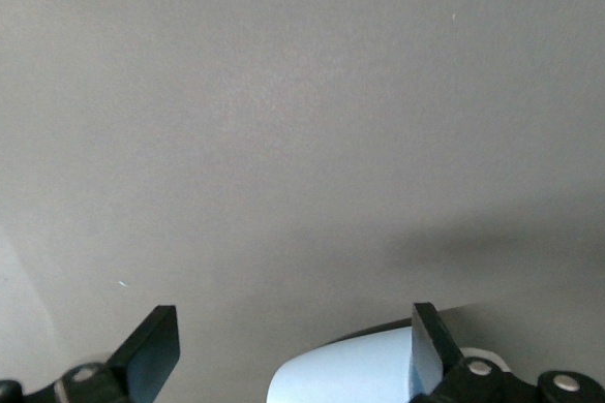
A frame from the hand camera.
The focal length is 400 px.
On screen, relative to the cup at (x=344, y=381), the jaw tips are higher.
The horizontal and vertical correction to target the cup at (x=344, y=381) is 0.9in right and 1.9in down.
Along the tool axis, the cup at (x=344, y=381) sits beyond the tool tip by 1.6in.
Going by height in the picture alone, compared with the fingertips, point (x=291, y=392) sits lower.
